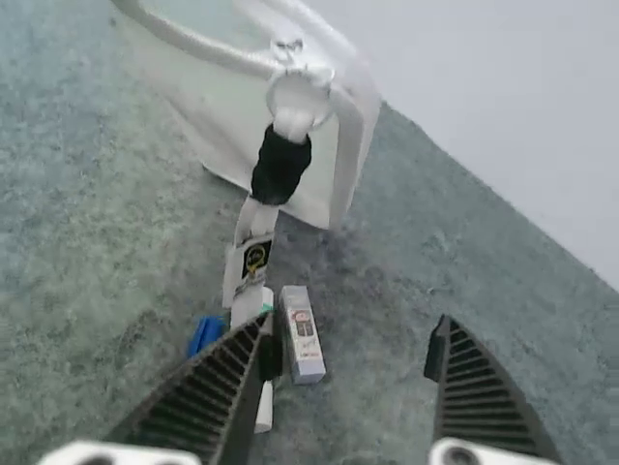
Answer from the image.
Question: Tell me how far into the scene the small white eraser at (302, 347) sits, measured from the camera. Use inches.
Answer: 9.9 inches

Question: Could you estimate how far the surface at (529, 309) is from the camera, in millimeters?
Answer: 360 millimeters

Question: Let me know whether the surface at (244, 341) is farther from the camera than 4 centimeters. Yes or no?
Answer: yes

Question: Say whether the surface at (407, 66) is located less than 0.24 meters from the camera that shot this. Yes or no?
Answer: no

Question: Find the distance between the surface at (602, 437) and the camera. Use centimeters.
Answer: 28.7 centimeters

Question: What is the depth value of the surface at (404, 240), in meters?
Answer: 0.369 meters

